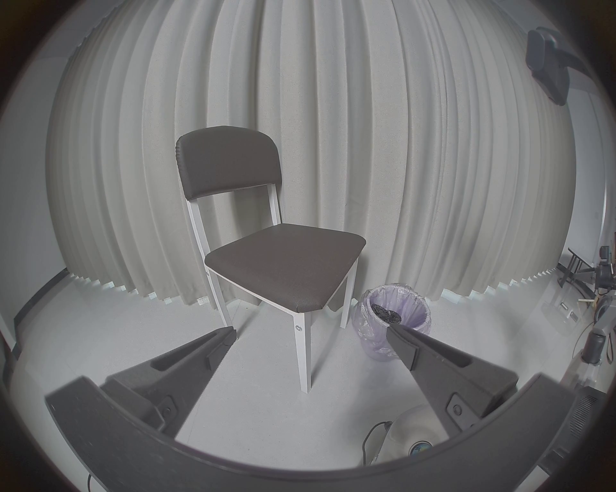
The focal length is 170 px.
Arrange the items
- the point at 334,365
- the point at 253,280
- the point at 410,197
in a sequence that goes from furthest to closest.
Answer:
1. the point at 410,197
2. the point at 334,365
3. the point at 253,280

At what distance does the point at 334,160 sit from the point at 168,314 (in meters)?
1.135

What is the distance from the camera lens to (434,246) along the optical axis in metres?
0.639

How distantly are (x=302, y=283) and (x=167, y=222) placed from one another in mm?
737

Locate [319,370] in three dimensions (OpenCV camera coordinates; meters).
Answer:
(0.044, 0.456, 0.527)

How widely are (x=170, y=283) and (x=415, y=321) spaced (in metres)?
1.262

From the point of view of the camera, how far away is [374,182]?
2.016 feet

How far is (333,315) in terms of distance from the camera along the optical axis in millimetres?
779

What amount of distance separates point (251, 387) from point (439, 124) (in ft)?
3.848

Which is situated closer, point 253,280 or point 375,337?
point 253,280

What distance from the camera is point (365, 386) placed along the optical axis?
455mm

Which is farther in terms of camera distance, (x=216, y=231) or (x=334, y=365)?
(x=216, y=231)

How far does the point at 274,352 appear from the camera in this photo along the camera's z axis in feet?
1.964

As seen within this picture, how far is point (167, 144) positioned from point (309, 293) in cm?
81.2

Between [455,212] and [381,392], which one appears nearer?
[381,392]

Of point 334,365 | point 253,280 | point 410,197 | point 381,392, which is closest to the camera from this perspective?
point 253,280

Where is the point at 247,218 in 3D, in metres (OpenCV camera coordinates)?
(-0.253, -0.122, 0.679)

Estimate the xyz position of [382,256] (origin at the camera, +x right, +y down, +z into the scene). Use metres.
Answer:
(0.326, 0.041, 0.684)

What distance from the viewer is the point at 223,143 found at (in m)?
0.413

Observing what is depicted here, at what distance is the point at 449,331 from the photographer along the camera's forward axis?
0.611 meters

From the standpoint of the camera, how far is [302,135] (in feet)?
1.797

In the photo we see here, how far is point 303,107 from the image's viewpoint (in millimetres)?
498

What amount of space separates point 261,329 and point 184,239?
0.566m
